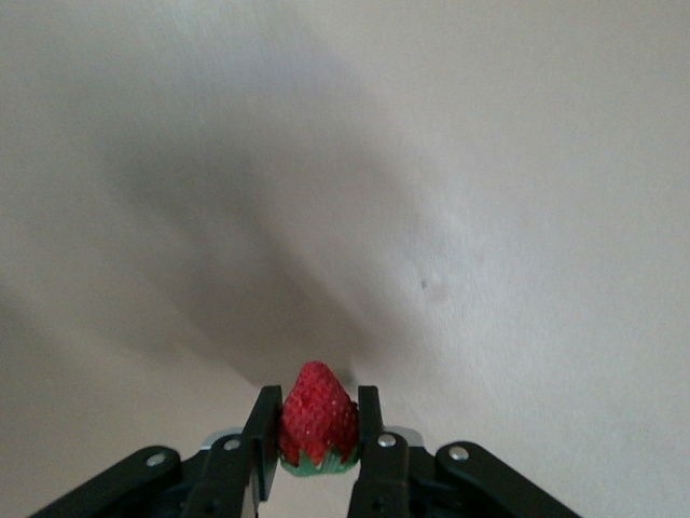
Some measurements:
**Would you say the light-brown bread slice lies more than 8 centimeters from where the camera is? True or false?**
I can't answer that: there isn't a light-brown bread slice in the photo.

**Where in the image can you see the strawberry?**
(318,418)

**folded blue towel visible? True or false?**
False.

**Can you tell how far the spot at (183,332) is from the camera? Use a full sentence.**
The spot at (183,332) lies at roughly 17.6 centimeters from the camera.

